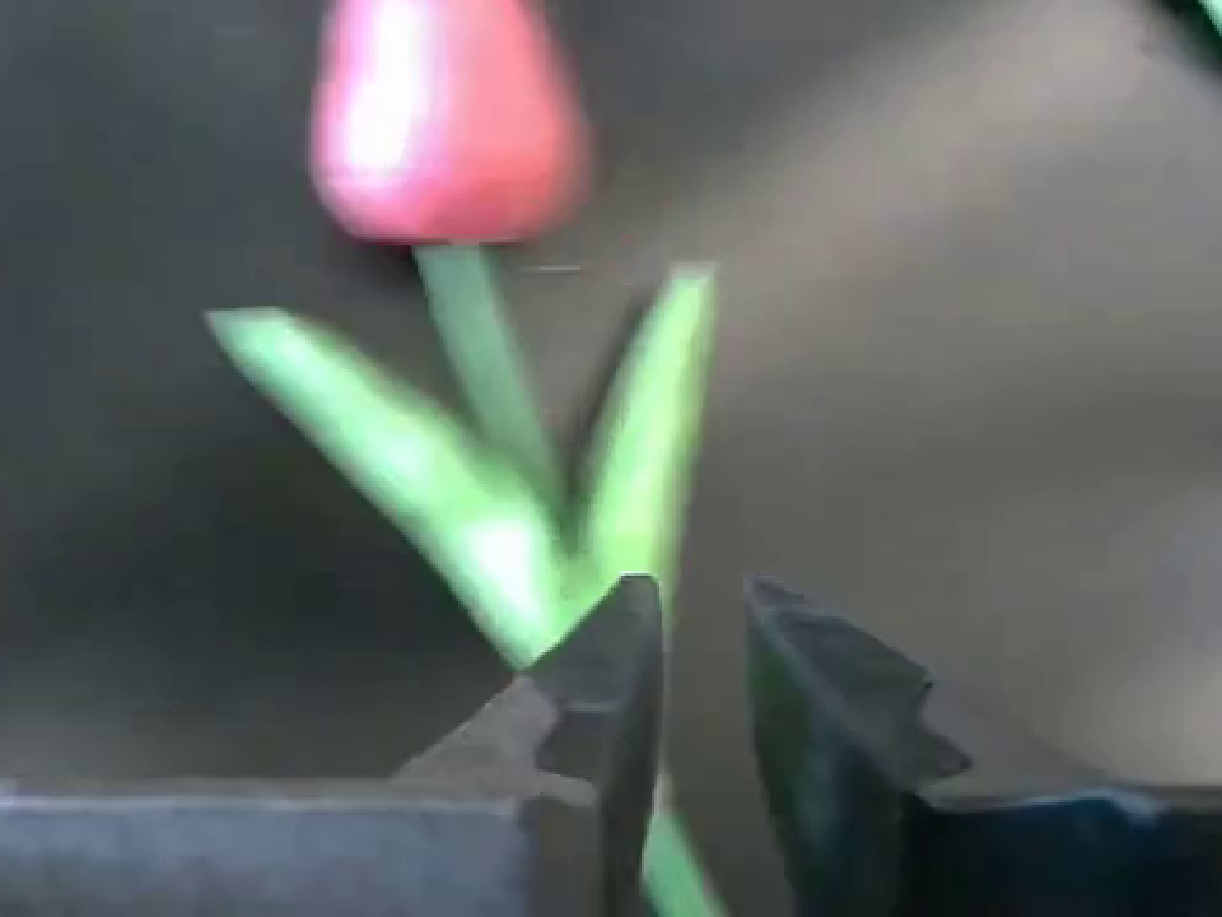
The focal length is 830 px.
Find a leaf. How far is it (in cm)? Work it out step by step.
Pixel: (454, 497)
Endpoints: (364, 496), (448, 418)
Apparent size = √((448 - 364)² + (496 - 418)²) = 115 px
Real size ≈ 2.1 cm
Distance from the camera = focal length · real size / apparent size = 830 · 2.1 / 115 = 15.2 cm
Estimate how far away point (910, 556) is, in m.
0.197
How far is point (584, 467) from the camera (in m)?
0.167
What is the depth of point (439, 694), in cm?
15.7
